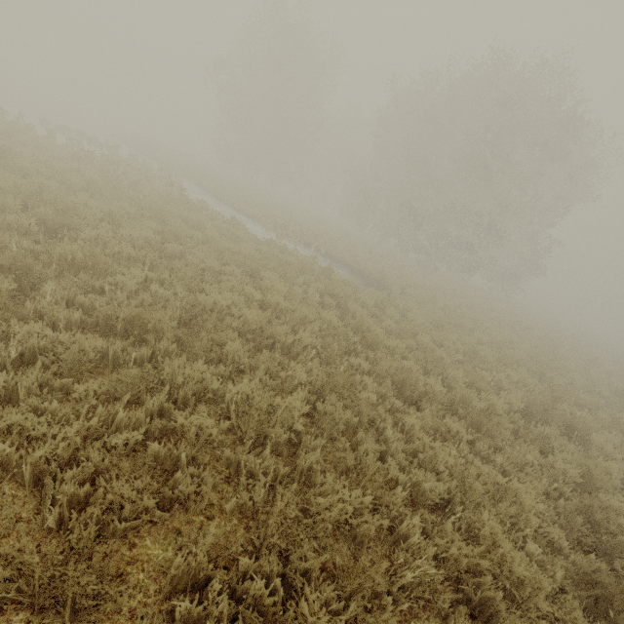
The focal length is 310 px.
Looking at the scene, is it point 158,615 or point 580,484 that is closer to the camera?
point 158,615

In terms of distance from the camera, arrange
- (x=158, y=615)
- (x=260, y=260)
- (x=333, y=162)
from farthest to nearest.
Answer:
1. (x=333, y=162)
2. (x=260, y=260)
3. (x=158, y=615)

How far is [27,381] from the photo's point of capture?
3219 mm

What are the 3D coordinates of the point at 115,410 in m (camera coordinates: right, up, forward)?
(-2.15, -1.08, 3.41)

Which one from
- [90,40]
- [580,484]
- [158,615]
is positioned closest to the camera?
[158,615]

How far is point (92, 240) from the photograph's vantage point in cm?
673

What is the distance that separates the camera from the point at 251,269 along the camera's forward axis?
9.76 meters

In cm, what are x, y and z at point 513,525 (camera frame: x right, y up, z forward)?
(283, -299, 438)

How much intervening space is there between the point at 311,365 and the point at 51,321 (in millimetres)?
4050

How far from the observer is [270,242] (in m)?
12.6

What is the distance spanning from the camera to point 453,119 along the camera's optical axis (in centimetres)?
2647

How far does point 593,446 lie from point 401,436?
5.39 m

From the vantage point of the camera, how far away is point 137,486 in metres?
2.76

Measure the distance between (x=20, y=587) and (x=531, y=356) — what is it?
52.8 ft

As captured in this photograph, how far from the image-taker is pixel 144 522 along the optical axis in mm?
2697

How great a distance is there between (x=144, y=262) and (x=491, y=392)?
9.18 m

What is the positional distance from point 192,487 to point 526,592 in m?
3.62

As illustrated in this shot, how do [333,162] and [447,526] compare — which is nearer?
[447,526]

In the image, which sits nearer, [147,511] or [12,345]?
[147,511]

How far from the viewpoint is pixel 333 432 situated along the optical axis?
4621 millimetres

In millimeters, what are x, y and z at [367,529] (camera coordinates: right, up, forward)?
(592, -2342, 3354)

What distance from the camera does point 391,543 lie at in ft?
11.9
